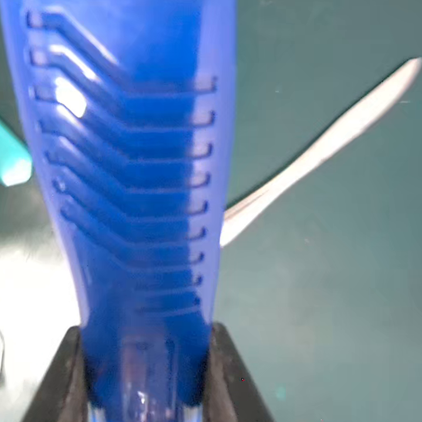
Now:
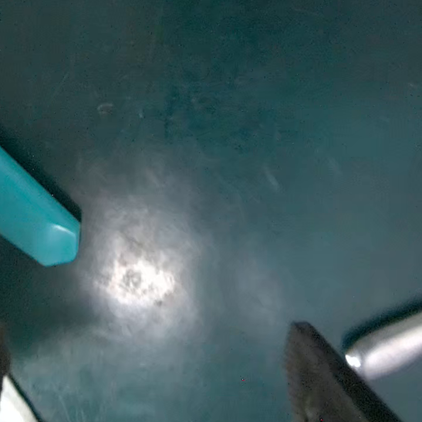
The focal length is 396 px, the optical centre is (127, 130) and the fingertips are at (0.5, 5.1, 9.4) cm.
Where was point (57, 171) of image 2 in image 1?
[16, 121]
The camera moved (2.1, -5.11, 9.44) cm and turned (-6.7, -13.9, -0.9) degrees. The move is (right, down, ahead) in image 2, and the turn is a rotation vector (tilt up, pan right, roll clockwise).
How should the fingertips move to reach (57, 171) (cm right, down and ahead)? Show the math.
Same point in image 1: (16, 121)
Lens distortion: small
With the camera's turn undone = (16, 121) rotated by (6.7, 13.9, 0.9) degrees = (115, 74)
Parallax in y = 74 - 171 = -97 px
Pixels from centre = 74 - 130 = -56 px
Depth = (focal length * move down - pixels from centre * move ahead) / parallax = (396 * (-5.11) - (-56) * 9.44) / (-97) = (-2023.56 - (-528.64)) / (-97) = -1494.92 / (-97) = 15.4 cm
Right of the camera = (x - centre x) * depth / focal length = (57 - 127) * 15.4 / 396 = -2.7 cm
Down from the camera = (y - centre y) * depth / focal length = (171 - 130) * 15.4 / 396 = 1.6 cm
Offset = (right, down, depth) - fingertips = (-2.7, 1.6, 15.4) - (0.5, 5.1, 9.4) = (-3.2, -3.5, 6.0) cm
Between the fingers? no
